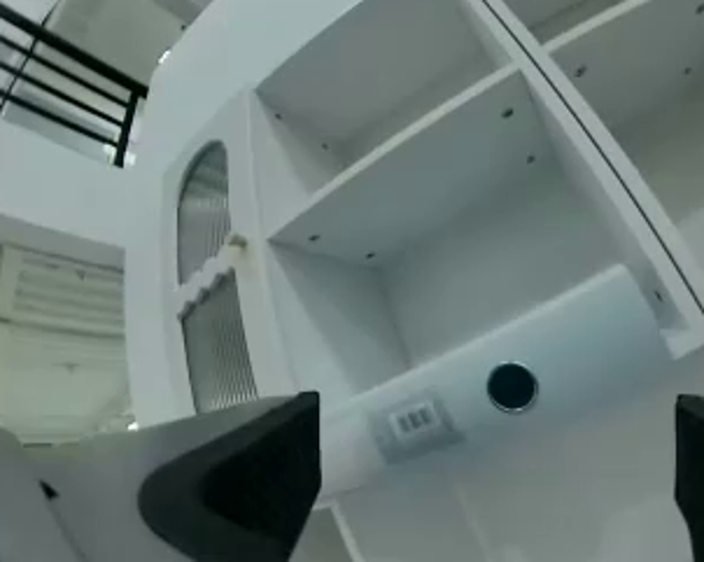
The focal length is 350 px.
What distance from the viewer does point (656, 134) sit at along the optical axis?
369 mm

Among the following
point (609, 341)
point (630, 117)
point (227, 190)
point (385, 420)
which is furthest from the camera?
point (227, 190)

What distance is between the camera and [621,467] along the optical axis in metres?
0.378

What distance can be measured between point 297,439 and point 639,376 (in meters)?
0.168

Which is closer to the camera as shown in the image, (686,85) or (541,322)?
(541,322)

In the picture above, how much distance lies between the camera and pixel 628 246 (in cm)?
26.7

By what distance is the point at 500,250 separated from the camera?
0.528 meters

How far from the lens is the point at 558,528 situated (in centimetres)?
42.5

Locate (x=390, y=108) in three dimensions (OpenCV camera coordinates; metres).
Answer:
(0.065, -0.372, 0.719)

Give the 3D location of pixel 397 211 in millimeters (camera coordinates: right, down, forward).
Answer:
(64, -103, 518)

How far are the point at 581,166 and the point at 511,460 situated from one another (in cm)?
45.1

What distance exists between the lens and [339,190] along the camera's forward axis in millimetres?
442

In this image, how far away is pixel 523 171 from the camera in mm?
485

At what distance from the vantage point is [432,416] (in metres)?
0.207

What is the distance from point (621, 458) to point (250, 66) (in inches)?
64.00

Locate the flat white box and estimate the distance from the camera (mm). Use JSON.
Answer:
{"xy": [495, 383], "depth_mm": 183}

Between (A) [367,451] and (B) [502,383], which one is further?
(A) [367,451]

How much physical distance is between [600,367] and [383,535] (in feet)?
2.103
